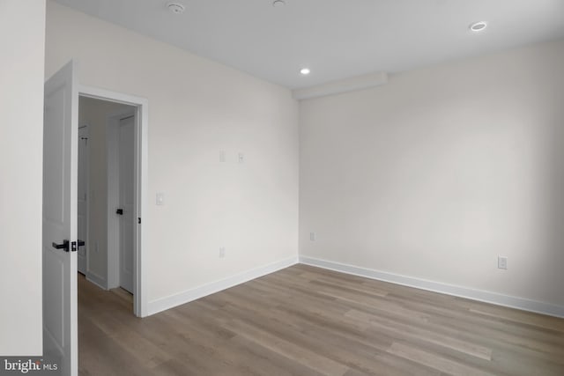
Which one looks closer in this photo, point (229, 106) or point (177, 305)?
point (177, 305)

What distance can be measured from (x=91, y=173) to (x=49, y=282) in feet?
7.77

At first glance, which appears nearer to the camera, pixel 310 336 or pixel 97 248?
pixel 310 336

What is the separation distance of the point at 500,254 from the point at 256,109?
3326 mm

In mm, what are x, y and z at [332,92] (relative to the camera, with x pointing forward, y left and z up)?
(4348, -722, 1370)

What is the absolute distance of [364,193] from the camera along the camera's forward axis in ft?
13.8

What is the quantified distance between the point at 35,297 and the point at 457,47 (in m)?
3.91

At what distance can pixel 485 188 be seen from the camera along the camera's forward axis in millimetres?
3314

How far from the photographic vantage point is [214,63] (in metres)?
3.56

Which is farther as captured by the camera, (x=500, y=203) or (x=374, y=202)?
(x=374, y=202)

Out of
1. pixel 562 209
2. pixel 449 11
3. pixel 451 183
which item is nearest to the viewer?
pixel 449 11

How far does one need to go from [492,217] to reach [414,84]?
5.83ft

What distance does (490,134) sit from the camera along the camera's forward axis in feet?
10.8

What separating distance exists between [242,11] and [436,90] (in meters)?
2.43

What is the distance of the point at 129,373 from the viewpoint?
2043mm

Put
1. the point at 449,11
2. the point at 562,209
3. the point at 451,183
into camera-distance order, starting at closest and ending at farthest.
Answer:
the point at 449,11
the point at 562,209
the point at 451,183

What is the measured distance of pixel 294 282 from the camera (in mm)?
3959

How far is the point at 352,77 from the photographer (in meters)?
4.11

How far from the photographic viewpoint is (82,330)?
2.63 m

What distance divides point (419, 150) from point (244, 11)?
254 cm

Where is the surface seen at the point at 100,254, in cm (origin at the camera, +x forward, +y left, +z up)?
(386, 230, -85)

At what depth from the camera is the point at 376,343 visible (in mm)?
2443

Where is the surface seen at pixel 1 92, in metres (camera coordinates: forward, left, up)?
(1.15, 1.06, 0.36)
